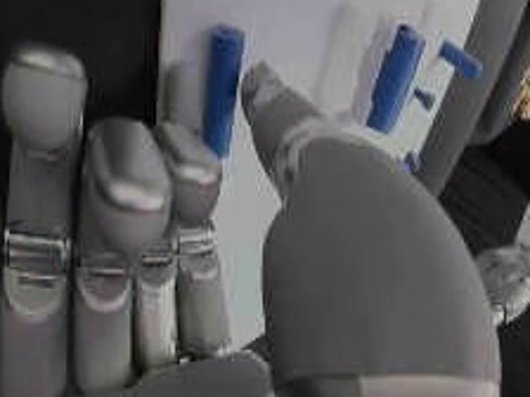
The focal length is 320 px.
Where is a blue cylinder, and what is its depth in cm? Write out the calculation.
Position in the image: (396, 76)
Edge pixels: (375, 129), (413, 32)
Apparent size = sqrt((413 - 375)^2 + (129 - 32)^2) = 104 px
Real size: about 6.3 cm
Distance from the camera = focal length * real size / apparent size = 320 * 6.3 / 104 = 19.4 cm
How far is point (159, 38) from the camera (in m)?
0.129
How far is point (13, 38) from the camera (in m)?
0.099
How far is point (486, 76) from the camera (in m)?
0.492
